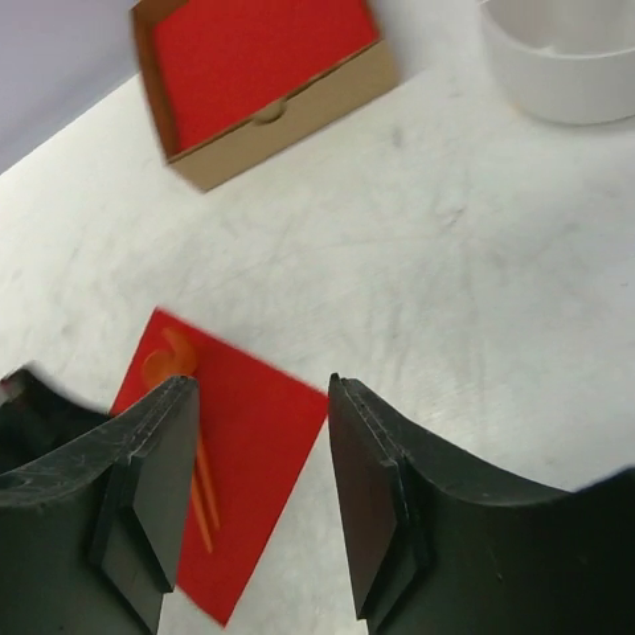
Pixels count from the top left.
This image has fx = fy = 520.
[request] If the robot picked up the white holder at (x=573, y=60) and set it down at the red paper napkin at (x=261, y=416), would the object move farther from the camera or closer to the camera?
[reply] farther
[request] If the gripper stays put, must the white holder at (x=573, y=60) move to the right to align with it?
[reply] no
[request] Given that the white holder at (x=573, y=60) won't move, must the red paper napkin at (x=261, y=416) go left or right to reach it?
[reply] right
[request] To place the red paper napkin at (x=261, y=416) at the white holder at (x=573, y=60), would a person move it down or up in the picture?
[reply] up
